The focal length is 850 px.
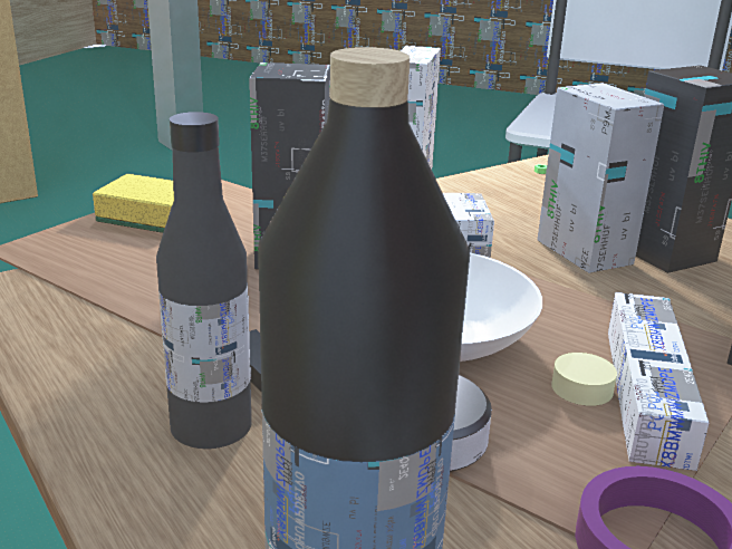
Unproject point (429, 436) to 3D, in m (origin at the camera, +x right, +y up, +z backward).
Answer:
(0.026, -0.068, -0.357)

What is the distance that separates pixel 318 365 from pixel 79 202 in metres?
2.544

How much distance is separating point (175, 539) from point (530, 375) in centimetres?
31.8

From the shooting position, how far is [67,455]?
0.586 metres

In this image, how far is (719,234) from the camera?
0.899m

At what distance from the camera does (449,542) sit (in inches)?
20.69

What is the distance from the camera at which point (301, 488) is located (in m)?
0.363

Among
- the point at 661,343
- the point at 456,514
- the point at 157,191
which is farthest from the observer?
the point at 157,191

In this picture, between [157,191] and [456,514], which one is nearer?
[456,514]

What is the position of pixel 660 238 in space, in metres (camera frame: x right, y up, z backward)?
(0.302, 0.037, -0.887)

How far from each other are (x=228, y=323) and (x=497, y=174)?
66.8 centimetres

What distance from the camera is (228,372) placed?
0.578m

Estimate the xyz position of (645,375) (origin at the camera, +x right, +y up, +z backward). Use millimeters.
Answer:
(203, -73, -625)

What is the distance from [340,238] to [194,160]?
233 mm

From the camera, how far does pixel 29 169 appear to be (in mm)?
2675

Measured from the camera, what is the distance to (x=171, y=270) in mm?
541

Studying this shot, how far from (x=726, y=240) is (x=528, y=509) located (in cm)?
54.9

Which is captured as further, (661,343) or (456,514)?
(661,343)

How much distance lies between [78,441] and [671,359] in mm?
440

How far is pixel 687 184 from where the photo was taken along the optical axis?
2.773ft

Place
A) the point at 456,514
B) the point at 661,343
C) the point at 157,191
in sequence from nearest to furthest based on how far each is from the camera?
the point at 456,514, the point at 661,343, the point at 157,191

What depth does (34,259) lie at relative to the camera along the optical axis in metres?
0.861
